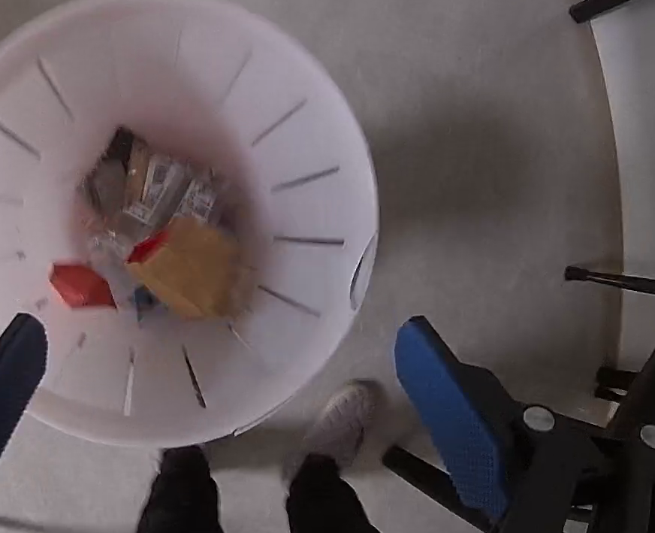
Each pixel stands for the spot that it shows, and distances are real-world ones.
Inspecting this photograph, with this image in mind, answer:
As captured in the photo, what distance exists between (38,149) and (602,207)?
1.267m

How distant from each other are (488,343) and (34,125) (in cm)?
91.6

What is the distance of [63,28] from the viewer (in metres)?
0.194

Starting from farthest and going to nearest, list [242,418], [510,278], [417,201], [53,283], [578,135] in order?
[578,135], [510,278], [417,201], [53,283], [242,418]

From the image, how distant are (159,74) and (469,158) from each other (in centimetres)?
73.9

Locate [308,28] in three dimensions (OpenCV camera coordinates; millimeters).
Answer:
(-20, -419, 751)

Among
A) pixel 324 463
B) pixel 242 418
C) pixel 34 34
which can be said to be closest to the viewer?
pixel 34 34

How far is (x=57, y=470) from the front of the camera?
2.128ft

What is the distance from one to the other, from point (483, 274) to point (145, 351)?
0.745 meters

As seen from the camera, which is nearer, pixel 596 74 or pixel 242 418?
pixel 242 418

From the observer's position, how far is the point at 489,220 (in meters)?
0.923

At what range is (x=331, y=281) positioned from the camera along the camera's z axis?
293mm

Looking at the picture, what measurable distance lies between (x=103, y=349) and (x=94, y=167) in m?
0.169

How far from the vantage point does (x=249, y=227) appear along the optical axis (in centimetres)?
41.2

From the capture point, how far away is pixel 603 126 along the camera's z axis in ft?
3.598

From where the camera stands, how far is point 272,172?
0.353 m

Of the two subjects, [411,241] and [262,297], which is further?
[411,241]

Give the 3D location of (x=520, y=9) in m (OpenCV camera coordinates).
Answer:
(0.523, -0.604, 0.964)

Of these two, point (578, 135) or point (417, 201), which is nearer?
point (417, 201)

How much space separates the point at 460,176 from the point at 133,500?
862 mm

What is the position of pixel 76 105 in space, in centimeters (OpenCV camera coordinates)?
(-17.0, -10.9, 27.0)

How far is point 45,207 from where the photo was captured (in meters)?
0.318

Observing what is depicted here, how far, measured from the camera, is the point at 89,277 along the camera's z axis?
0.352 meters
